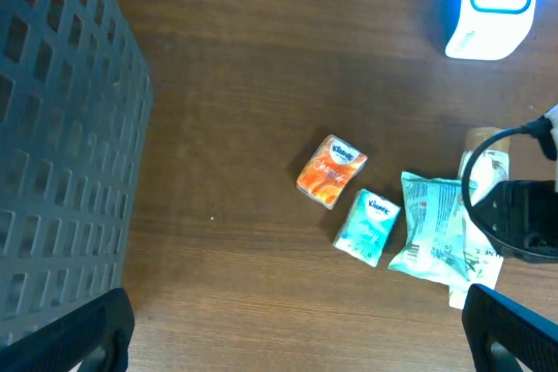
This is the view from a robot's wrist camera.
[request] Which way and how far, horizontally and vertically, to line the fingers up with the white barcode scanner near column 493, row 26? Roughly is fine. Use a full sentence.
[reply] You point straight at the white barcode scanner near column 493, row 26 after moving 233mm to the right and 70mm up.
